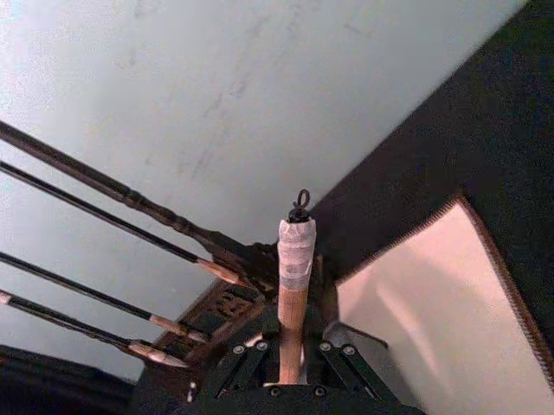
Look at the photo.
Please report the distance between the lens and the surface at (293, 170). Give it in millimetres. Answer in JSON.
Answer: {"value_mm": 440}
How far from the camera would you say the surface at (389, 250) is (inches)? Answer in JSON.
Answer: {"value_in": 11.4}
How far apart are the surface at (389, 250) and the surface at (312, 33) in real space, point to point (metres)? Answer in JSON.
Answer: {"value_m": 0.218}
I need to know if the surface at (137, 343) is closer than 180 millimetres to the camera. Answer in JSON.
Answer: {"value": false}
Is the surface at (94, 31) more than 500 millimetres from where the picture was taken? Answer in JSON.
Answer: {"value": false}
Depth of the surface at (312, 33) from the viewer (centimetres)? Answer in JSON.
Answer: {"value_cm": 32.8}
